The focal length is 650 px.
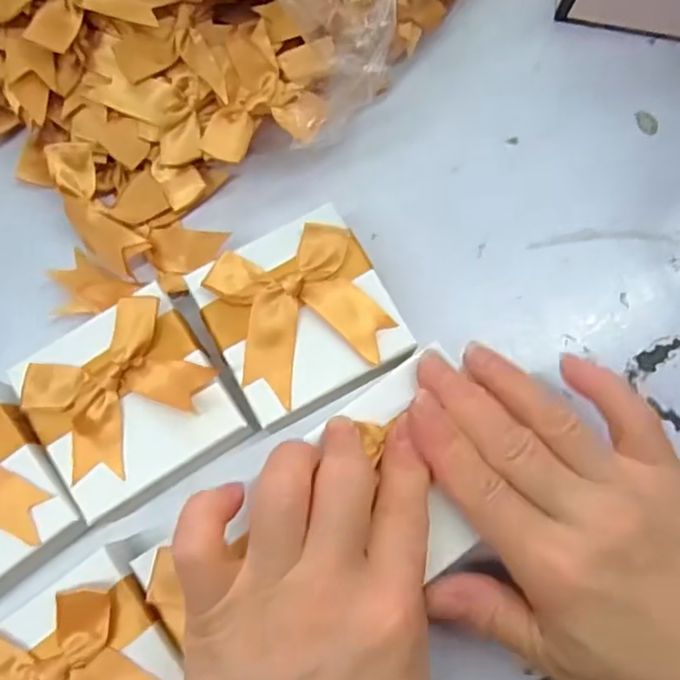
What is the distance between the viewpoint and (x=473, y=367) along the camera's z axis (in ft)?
0.831

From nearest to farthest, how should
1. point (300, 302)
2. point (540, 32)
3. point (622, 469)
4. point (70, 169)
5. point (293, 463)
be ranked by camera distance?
1. point (293, 463)
2. point (622, 469)
3. point (300, 302)
4. point (70, 169)
5. point (540, 32)

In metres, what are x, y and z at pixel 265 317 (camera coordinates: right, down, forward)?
(-0.029, -0.009, 0.251)

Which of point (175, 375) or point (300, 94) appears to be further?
point (300, 94)

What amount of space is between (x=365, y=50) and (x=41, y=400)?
19.9cm

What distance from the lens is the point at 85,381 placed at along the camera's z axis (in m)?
0.241

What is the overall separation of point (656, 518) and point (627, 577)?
2.4 centimetres

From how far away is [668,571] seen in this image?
8.69 inches

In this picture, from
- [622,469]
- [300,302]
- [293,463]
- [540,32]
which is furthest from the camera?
[540,32]

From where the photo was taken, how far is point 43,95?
269 mm

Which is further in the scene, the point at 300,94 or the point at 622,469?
the point at 300,94

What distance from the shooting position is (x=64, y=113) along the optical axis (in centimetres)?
27.8

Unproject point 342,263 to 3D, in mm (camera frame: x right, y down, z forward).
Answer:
(1, -30, 259)

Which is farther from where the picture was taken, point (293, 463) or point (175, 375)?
point (175, 375)

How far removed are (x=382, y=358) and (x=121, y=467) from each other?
4.24 inches

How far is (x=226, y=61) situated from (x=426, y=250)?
0.121 meters

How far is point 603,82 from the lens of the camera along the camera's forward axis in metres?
0.313

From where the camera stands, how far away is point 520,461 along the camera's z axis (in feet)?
0.754

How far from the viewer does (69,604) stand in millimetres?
223

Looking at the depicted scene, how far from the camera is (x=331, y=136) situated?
0.296 m

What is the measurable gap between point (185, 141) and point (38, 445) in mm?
141

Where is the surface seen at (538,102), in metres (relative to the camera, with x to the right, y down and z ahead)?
(0.091, -0.109, 0.309)

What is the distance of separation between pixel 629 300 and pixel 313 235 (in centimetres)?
14.1
